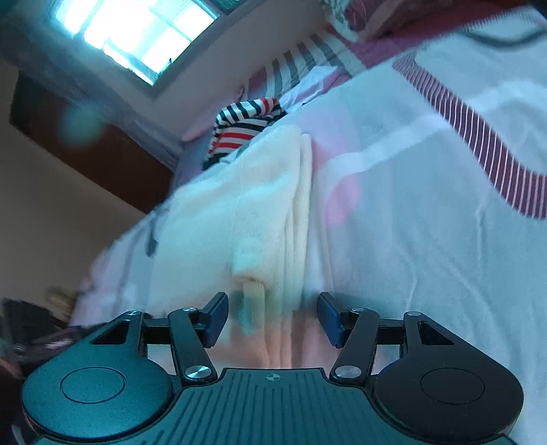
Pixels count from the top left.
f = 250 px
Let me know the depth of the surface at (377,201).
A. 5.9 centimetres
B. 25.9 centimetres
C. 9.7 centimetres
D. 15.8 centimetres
D

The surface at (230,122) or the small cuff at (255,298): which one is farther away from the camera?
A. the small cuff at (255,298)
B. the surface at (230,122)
B

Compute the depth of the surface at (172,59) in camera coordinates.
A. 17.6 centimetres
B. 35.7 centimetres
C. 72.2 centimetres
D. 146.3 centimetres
D

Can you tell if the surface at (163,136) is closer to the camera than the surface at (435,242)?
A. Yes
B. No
B

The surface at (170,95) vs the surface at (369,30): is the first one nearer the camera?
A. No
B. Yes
A

